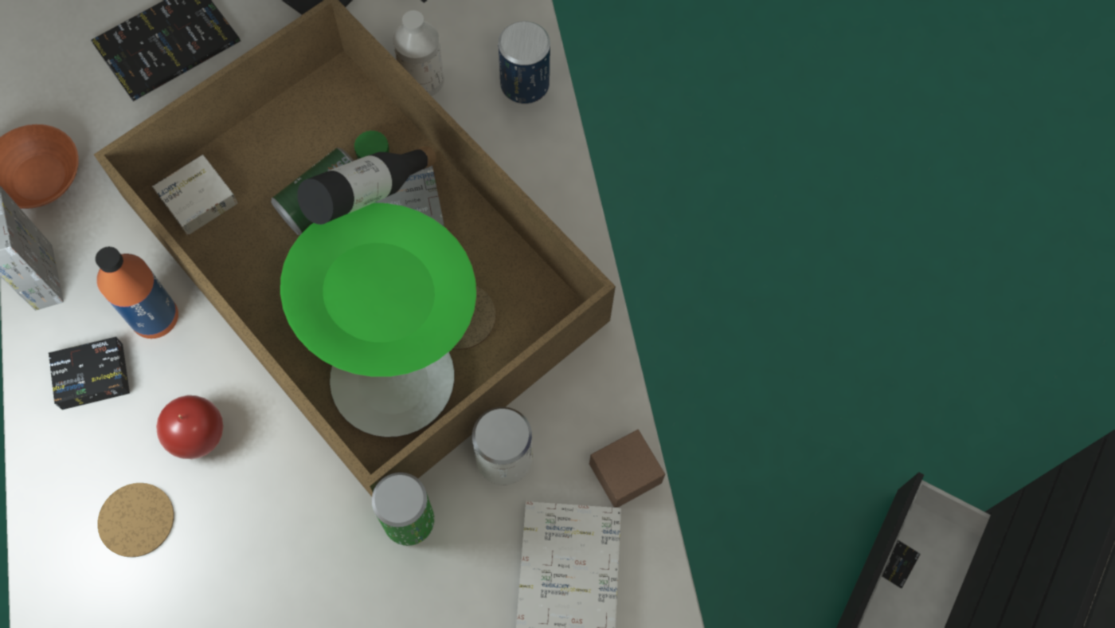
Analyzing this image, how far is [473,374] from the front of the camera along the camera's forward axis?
159.5 centimetres

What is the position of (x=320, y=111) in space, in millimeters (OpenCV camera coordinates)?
(-351, -299, 1746)

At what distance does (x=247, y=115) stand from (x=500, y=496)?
2.244ft

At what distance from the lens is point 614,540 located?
1.500 m

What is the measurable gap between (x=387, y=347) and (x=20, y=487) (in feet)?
1.683

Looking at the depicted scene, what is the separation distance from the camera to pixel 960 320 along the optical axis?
8.709 feet

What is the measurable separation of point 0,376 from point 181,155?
1153mm

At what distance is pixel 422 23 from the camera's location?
1635 millimetres

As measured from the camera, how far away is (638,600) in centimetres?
148.8

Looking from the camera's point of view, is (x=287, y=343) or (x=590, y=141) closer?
(x=287, y=343)

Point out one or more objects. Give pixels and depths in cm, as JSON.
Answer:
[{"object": "bowl", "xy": [37, 164], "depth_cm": 170.4}, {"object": "cap", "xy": [370, 143], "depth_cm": 171.0}]

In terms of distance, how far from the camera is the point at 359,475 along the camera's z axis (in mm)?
1435

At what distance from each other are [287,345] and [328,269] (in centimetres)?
13.9

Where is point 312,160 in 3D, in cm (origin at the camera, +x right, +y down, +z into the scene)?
(-35.6, -22.3, 171.5)

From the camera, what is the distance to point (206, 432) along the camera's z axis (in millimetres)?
1496

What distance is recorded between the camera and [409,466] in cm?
147.4

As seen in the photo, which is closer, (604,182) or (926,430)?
(926,430)
